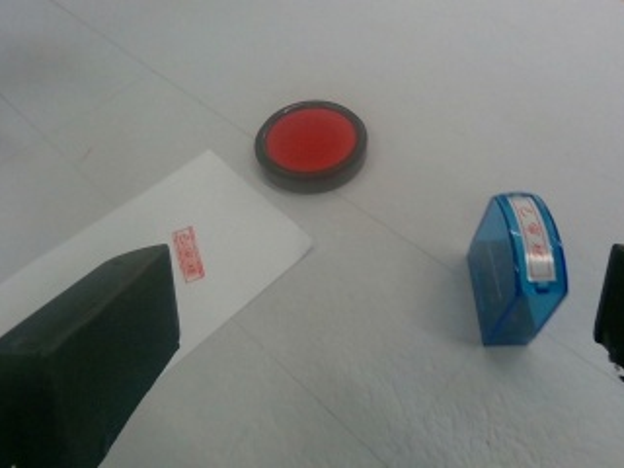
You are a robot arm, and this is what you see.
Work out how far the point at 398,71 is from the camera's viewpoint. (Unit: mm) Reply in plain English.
The estimated depth of the point at 398,71 from the camera is 307 millimetres.
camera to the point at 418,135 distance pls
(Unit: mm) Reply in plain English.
Along the camera's viewing axis, the point at 418,135 is 268 millimetres out.
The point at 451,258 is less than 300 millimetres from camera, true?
yep
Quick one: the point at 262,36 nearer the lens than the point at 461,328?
nope
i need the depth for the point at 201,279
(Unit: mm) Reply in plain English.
The range from the camera to the point at 201,279 is 230 millimetres.
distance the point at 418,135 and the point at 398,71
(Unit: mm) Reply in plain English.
The straight-line distance between the point at 418,135 and the point at 398,71 is 69 millimetres.
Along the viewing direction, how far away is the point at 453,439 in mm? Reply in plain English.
The z-distance from the camera to the point at 453,439 is 172 millimetres.
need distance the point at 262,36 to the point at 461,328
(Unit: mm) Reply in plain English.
From the point at 262,36 to the point at 461,328 it is 281 millimetres.
